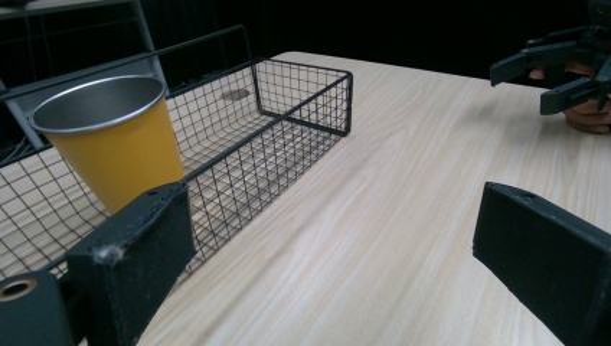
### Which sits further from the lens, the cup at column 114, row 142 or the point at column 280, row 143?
The point at column 280, row 143 is farther.

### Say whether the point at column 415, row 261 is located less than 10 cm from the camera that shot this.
nope

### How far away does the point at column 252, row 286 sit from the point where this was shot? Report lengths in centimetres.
The point at column 252, row 286 sits about 22.3 cm away.

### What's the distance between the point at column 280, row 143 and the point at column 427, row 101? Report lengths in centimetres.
Looks like 22.9 cm.

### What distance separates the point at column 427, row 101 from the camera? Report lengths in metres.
I'd estimate 0.452 m.

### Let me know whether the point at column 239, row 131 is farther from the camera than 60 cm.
nope

